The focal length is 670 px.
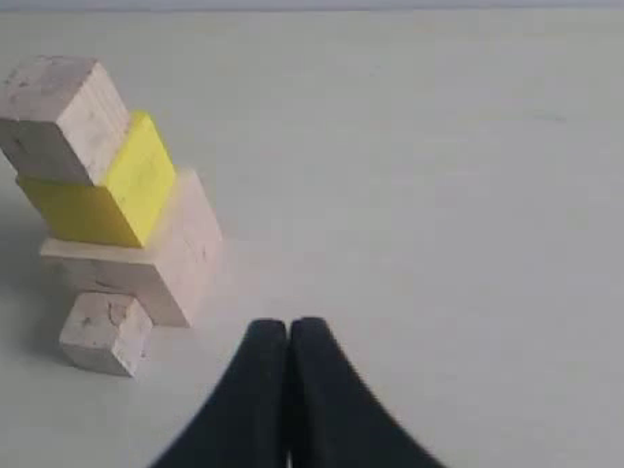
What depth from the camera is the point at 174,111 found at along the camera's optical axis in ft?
1.973

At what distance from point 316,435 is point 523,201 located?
424 millimetres

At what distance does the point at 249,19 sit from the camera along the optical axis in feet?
2.188

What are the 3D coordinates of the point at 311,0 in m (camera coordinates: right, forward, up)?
(0.000, 0.645, 0.228)

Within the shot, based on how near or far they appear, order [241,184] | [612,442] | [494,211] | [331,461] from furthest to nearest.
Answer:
[241,184], [494,211], [612,442], [331,461]

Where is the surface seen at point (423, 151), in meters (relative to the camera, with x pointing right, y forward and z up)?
(0.086, 0.521, 0.064)

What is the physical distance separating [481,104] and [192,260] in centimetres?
26.3

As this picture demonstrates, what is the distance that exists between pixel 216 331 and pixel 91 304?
8.5cm

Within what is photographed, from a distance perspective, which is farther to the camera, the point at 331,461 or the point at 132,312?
the point at 132,312

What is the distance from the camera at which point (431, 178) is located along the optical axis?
503mm

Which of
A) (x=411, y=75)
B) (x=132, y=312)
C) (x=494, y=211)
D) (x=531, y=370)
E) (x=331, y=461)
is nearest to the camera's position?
(x=331, y=461)

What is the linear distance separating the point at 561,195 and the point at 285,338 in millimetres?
410

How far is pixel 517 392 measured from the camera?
401 mm

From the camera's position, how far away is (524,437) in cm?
38.7

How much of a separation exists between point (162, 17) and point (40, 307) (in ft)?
1.148

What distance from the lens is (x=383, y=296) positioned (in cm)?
45.1

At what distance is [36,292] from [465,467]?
32.4cm

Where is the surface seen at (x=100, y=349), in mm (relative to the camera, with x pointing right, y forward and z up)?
(-132, 424, -72)

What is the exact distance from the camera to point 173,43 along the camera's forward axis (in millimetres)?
666

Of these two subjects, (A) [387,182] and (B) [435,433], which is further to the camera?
(A) [387,182]

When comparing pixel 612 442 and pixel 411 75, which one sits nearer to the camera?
pixel 612 442

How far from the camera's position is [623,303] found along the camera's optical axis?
0.423m

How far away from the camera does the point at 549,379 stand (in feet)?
1.321
